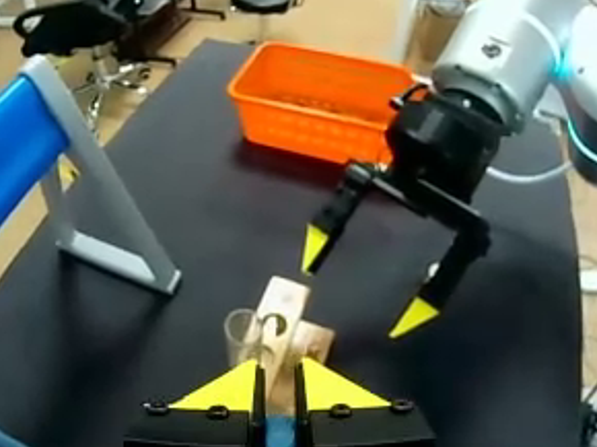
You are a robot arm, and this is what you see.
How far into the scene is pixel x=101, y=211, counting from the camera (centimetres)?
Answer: 52.1
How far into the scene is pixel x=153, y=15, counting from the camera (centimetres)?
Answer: 226.7
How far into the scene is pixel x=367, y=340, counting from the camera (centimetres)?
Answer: 44.0
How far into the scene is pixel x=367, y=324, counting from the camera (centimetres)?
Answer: 45.1
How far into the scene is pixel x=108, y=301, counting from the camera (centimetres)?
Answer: 44.8
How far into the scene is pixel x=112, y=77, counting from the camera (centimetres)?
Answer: 179.6
